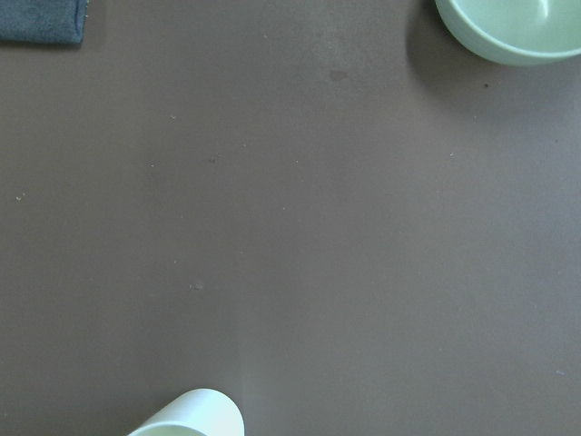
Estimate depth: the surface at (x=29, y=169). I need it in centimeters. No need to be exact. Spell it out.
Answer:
Thirty-one centimetres
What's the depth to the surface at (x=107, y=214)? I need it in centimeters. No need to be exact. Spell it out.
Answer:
Thirty-one centimetres
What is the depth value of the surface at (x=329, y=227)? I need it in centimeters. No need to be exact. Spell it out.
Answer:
Thirty-one centimetres
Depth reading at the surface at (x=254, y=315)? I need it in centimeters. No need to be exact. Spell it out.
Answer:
Thirty centimetres
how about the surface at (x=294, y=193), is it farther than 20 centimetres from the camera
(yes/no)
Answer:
Yes
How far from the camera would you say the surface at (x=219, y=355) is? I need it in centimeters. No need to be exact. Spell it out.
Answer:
Thirty centimetres
